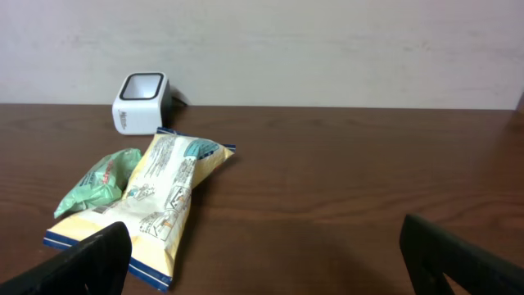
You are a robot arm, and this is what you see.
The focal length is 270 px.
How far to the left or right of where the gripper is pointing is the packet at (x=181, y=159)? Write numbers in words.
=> Ten centimetres to the left
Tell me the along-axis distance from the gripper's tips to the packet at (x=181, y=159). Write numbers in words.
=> Twenty-two centimetres
